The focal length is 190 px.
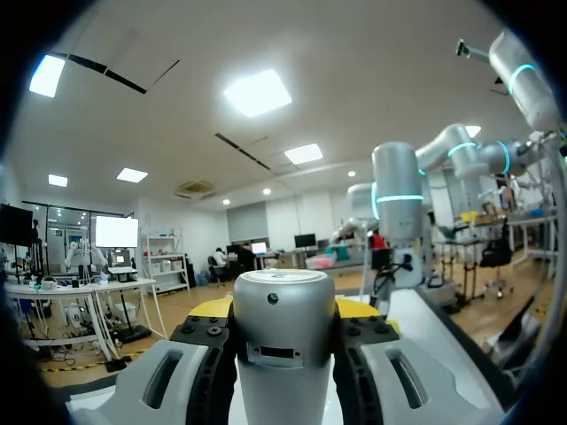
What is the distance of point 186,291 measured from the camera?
4.011 metres

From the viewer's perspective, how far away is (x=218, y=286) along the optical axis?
478.2 cm

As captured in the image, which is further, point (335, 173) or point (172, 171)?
point (335, 173)

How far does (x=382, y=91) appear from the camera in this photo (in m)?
1.751

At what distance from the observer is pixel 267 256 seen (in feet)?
17.875

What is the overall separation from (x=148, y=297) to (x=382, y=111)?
226.26 inches

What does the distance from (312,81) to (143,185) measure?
4.064 m

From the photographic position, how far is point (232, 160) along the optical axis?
327.6cm

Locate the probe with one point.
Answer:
[283,341]

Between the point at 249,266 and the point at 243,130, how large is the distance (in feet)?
13.400

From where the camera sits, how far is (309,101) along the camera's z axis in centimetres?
200.1

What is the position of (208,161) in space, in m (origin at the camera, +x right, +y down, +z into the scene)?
(-1.456, -1.058, 3.122)

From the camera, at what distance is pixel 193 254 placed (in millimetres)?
5077

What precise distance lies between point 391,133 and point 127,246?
437.1 centimetres

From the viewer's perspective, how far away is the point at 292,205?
5678mm

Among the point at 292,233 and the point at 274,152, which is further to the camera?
the point at 292,233

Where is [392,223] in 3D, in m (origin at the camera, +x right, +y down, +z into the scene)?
(0.192, 0.008, 0.305)

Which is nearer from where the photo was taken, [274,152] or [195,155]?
[195,155]
